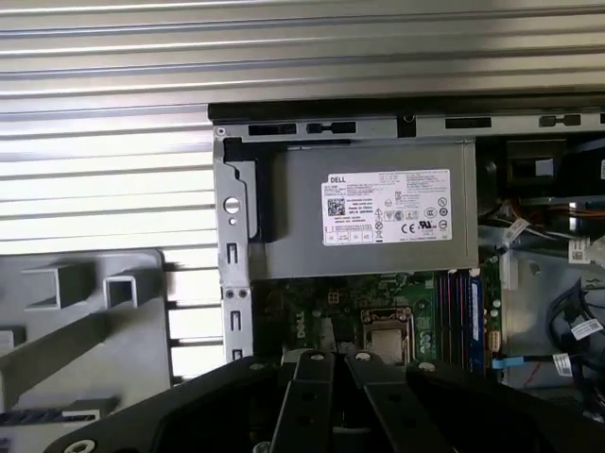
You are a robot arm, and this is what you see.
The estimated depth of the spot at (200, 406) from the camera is nine centimetres.
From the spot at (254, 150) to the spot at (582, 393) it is thirty-seven centimetres.
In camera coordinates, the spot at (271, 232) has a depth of twenty-two centimetres.
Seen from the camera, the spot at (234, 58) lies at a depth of thirty-seven centimetres.
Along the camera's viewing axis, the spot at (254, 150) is twenty-one centimetres out.
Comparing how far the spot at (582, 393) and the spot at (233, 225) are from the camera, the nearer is the spot at (233, 225).
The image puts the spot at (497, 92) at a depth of thirty-seven centimetres.
